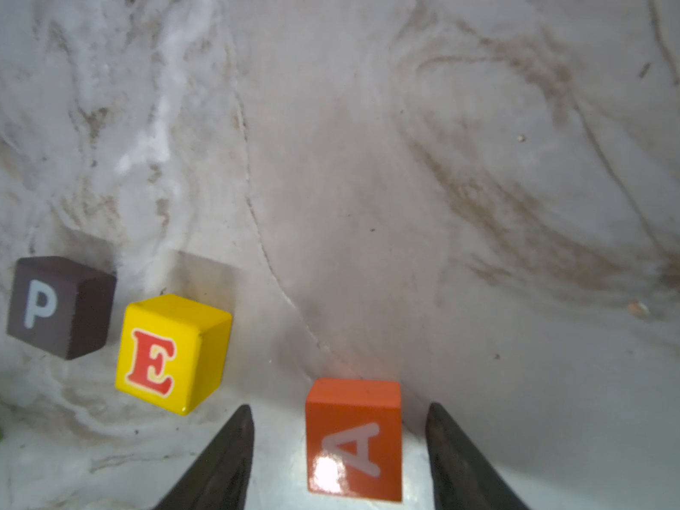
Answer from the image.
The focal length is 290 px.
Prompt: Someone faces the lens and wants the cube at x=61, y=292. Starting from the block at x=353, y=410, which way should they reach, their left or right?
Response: Right.

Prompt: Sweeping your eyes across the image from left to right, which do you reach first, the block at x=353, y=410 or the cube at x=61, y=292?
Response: The cube.

